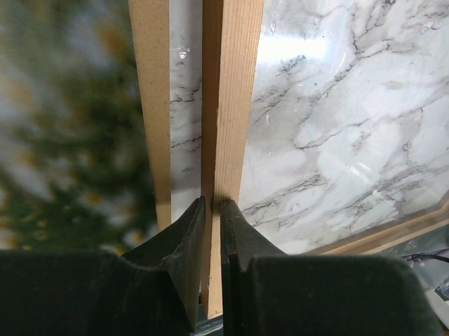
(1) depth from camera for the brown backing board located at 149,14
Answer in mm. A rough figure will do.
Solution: 91 millimeters.
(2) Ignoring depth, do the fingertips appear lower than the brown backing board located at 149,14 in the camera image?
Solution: Yes.
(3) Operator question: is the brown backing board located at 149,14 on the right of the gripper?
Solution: No.
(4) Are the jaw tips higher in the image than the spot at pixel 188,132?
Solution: No.
